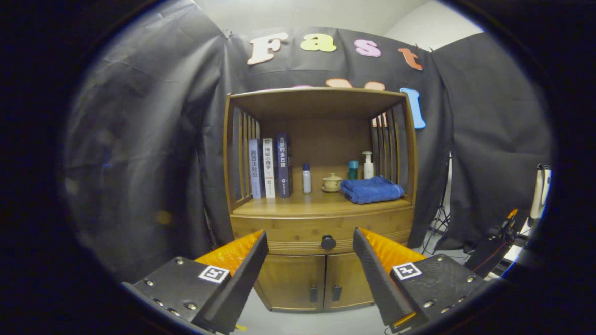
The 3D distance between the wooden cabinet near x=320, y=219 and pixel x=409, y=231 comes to 11.6 in.
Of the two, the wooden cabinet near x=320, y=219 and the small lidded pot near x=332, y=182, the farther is the small lidded pot.
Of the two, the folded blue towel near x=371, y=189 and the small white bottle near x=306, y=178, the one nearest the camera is the folded blue towel.
